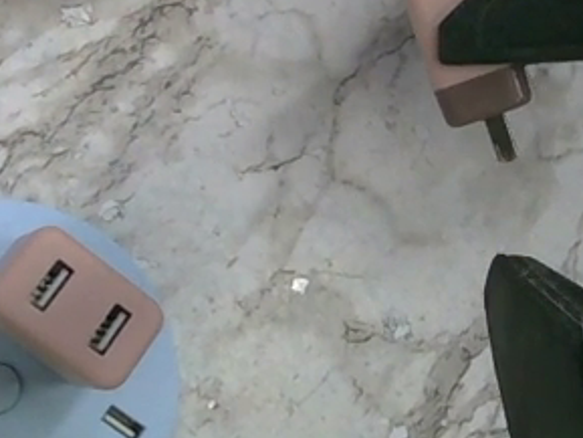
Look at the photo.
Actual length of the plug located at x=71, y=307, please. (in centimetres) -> 4.2cm
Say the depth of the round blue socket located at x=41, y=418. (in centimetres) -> 24.7cm
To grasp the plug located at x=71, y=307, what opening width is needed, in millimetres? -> 27mm
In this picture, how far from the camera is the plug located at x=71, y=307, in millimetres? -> 211mm
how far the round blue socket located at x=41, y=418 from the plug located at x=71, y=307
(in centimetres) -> 5.4cm
